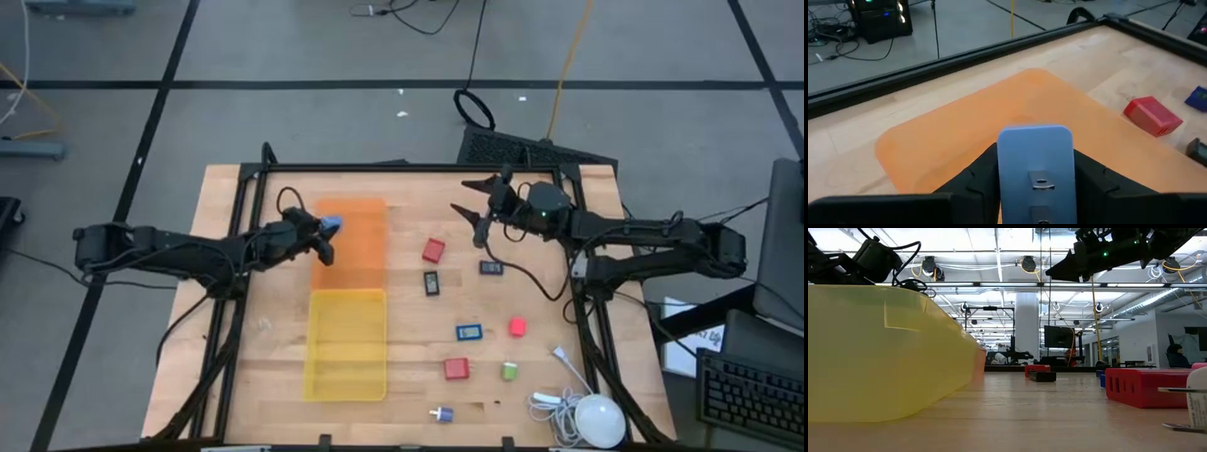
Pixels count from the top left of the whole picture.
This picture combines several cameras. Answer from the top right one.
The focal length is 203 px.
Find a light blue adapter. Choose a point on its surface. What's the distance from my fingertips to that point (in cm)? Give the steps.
Where the fingertips would meet: at (1027, 149), depth ≈ 11.0 cm
Light blue adapter: at (1035, 163), depth ≈ 7.5 cm
Forward = object depth − fingertip depth = 7.5 − 11.0 = -3.5 cm
Right of the fingertips ≈ 0.0 cm
Down from the fingertips ≈ -0.1 cm
Straight-line distance = √(forward² + right² + down²) = √((-3.5)² + 0.0² + (-0.1)²) = 3.5 cm
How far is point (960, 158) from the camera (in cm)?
21.3
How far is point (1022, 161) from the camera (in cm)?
7.6
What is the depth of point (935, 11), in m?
2.81
